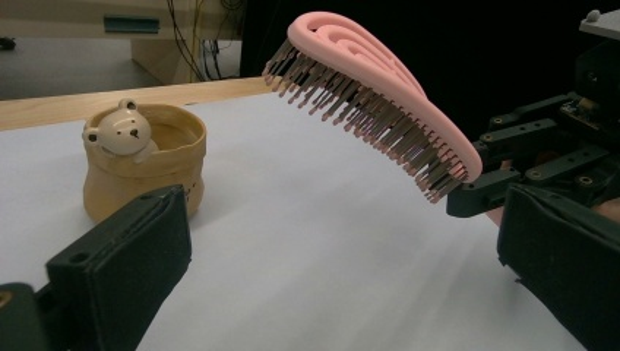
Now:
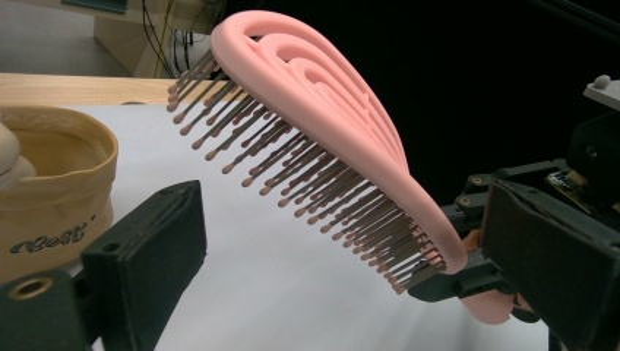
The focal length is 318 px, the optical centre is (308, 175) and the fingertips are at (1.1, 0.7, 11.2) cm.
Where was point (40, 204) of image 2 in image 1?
[163, 172]
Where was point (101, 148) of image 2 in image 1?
[191, 132]
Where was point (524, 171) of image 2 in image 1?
[540, 106]
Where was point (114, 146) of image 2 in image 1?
[203, 128]
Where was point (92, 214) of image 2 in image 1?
[193, 182]
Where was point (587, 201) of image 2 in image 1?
[596, 120]
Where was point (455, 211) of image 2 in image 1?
[479, 145]
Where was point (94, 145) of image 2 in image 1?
[185, 131]
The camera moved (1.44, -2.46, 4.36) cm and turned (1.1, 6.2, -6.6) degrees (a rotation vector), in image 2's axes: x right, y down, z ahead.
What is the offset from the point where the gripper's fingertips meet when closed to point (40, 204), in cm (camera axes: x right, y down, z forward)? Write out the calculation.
Match in image 1: (163, 172)
Lens distortion: small
With the camera's turn undone = (163, 172) rotated by (-1.1, -6.2, 6.6) degrees = (120, 158)
Shift in x = 120 − 40 = 80 px
Pixels from centre = 120 − 308 = -188 px
Depth = (focal length × move right − pixels from centre × move ahead) / shift = (318 × 1.44 − (-188) × 4.36) / 80 = (457.92 − (-819.68)) / 80 = 1277.6 / 80 = 16.0 cm
Right of the camera ≈ -13.7 cm
Down from the camera ≈ 1.5 cm
Offset = (right, down, depth) − fingertips = (-13.7, 1.5, 16.0) − (1.1, 0.7, 11.2) = (-14.8, 0.8, 4.8) cm
If I closed now, would that point be between the fingertips? no
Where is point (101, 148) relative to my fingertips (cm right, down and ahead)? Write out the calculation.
Match in image 1: (191, 132)
Lens distortion: small
With the camera's turn undone = (191, 132) rotated by (-1.1, -6.2, 6.6) degrees = (156, 121)
Shift in x = 156 − 101 = 55 px
Pixels from centre = 156 − 308 = -152 px
Depth = (focal length × move right − pixels from centre × move ahead) / shift = (318 × 1.44 − (-152) × 4.36) / 55 = (457.92 − (-662.72)) / 55 = 1120.64 / 55 = 20.4 cm
Right of the camera ≈ -13.5 cm
Down from the camera ≈ -1.7 cm
Offset = (right, down, depth) − fingertips = (-13.5, -1.7, 20.4) − (1.1, 0.7, 11.2) = (-14.6, -2.4, 9.2) cm
If I closed now, would that point be between the fingertips? no
